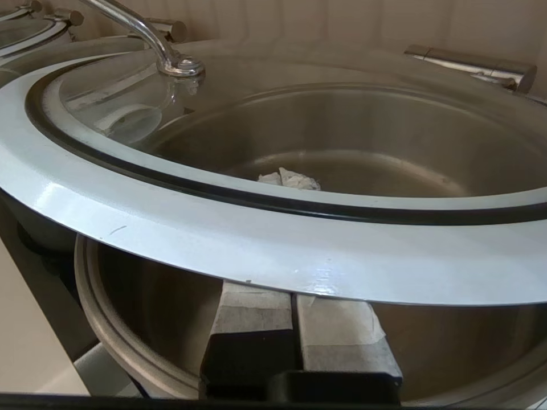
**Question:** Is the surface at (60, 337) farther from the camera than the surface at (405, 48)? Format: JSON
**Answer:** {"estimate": false}

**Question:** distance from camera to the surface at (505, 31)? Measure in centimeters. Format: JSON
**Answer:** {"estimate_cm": 32.9}

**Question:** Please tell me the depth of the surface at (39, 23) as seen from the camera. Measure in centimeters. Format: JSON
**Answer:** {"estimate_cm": 83.1}

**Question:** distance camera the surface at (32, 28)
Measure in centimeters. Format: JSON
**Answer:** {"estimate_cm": 80.7}

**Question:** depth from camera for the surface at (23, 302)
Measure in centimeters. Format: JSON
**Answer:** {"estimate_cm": 33.7}

